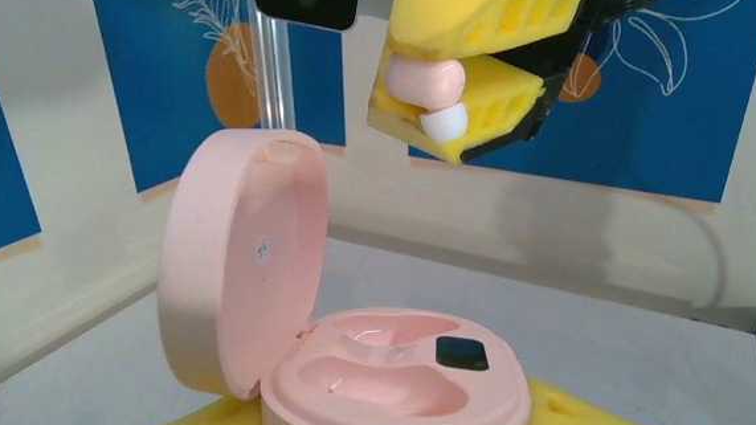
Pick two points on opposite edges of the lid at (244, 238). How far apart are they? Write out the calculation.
Real span ~ 3.6 cm
Edge pixels: (219, 393), (263, 130)
Apparent span = sqrt((263 - 219)**2 + (393 - 130)**2) = 267 px
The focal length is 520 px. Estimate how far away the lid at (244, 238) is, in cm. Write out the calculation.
Distance = focal length * real span / apparent span = 520 * 3.6 / 267 = 7.0 cm
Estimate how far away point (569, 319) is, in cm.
62.4
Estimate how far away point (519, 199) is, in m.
0.742
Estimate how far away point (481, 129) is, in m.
0.160
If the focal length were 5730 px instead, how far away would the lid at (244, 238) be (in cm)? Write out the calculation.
Distance = focal length * real span / apparent span = 5730 * 3.6 / 267 = 77.3 cm
